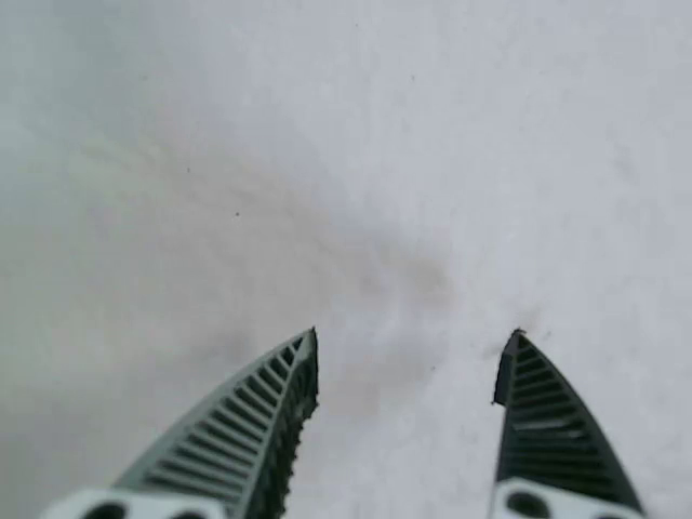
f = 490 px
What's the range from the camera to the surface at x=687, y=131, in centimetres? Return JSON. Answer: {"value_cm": 14}
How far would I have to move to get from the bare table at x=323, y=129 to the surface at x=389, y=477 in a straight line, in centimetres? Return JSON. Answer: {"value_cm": 10}
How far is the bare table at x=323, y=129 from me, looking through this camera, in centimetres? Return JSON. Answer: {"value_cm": 14}
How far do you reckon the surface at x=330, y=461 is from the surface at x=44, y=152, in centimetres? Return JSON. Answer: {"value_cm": 12}
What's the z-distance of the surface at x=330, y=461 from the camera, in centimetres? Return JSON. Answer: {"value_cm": 14}
